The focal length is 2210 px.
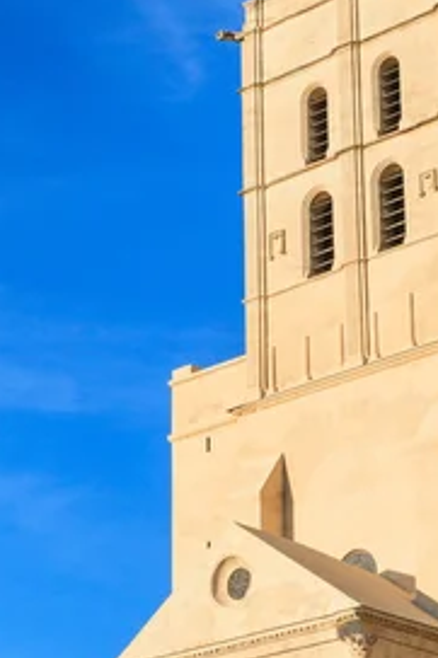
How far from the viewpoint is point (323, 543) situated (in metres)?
48.8

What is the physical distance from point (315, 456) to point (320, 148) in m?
8.26

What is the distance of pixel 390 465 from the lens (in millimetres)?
47933

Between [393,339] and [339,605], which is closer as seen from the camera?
[339,605]

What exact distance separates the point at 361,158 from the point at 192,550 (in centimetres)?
1001

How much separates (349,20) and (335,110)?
2250 millimetres

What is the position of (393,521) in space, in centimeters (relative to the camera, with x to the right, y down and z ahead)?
(374, 412, 4741)

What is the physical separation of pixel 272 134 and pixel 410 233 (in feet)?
18.7

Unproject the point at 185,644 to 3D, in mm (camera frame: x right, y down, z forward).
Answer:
(-679, 6340, 44544)

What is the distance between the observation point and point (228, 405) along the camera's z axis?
5246 centimetres

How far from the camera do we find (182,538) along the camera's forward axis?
51.9 meters

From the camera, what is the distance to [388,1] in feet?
174

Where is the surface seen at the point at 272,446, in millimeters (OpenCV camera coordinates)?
(1220, 2686, 50634)

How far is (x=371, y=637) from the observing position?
4171cm

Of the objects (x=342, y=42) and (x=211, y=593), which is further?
(x=342, y=42)

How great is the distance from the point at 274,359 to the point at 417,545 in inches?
284

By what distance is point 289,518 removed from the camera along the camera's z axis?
49.7 m

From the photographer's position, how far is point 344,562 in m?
47.3

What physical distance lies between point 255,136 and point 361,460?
10010 mm

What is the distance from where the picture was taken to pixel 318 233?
5281 centimetres

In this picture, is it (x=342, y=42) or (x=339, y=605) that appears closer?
(x=339, y=605)
